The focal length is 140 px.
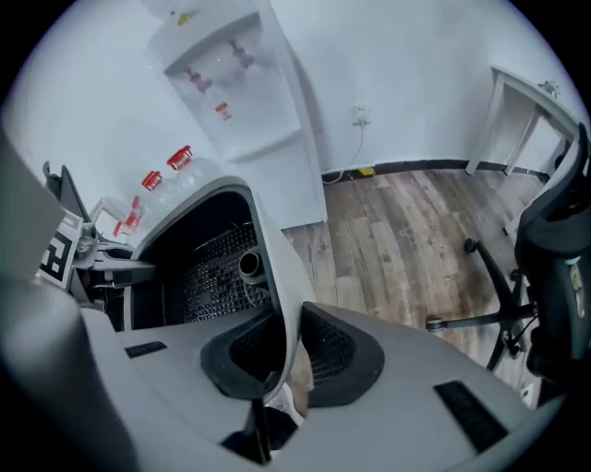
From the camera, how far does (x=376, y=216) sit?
2.078ft

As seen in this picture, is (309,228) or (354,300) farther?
(309,228)

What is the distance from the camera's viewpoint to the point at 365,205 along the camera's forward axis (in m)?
0.680

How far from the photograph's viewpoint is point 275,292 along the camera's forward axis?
83mm

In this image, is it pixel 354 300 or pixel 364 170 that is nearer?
pixel 354 300

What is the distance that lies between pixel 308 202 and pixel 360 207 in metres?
0.310

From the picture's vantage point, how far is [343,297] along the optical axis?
1.690 feet

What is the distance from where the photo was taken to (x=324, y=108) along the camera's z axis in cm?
45.2

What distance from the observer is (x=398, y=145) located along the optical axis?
0.565 meters

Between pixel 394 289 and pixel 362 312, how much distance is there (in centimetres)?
16.2

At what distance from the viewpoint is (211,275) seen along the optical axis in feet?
0.525

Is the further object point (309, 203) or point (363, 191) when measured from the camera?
point (363, 191)

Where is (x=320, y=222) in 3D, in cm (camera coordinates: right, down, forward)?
(13.0, -7.2, 70.2)

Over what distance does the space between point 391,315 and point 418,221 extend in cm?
46.5

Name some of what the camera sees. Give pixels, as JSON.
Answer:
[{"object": "small tube", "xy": [248, 266]}]

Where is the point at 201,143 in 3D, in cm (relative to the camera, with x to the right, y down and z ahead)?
(-45.6, -45.6, 52.8)

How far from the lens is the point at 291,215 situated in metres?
0.625

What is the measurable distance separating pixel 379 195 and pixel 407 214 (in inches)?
7.14
